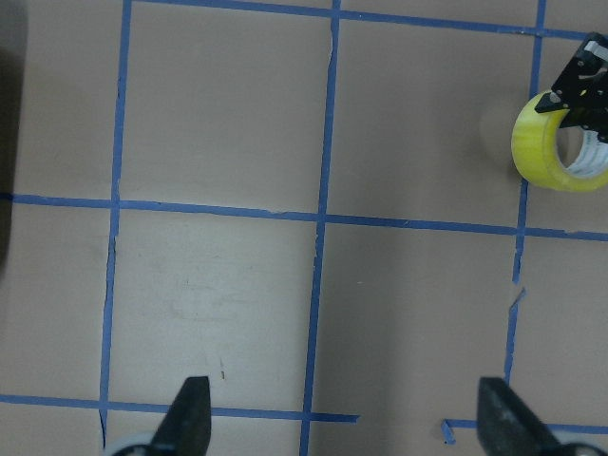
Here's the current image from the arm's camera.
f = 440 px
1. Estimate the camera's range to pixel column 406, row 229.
Maybe 20.7 inches.
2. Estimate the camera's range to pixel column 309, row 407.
Maybe 21.2 inches.
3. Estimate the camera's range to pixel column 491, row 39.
Maybe 19.8 inches.
